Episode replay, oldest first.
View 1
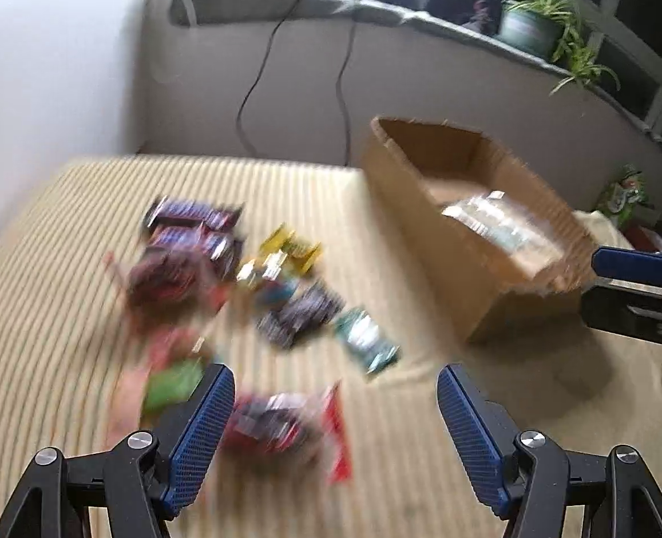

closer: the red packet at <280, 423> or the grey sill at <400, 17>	the red packet
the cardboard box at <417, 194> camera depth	27 centimetres
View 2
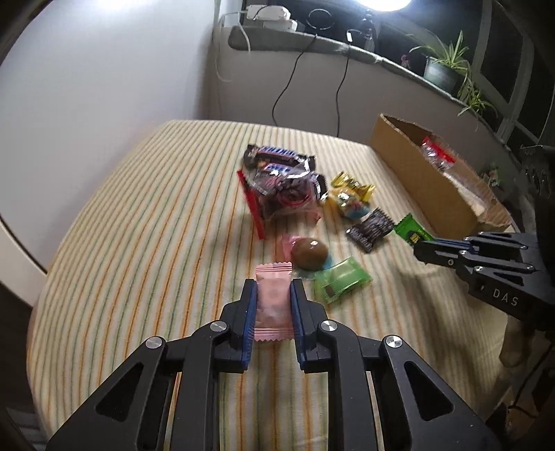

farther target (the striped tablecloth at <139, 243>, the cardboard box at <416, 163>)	the cardboard box
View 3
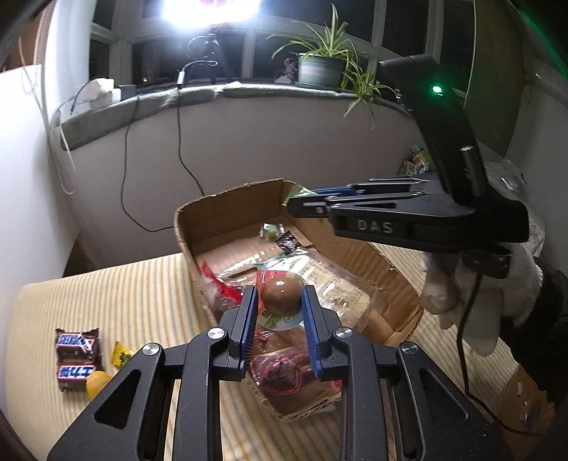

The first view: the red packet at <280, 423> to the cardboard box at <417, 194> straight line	20 centimetres
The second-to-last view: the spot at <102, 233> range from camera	14 centimetres
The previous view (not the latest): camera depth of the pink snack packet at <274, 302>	11 centimetres
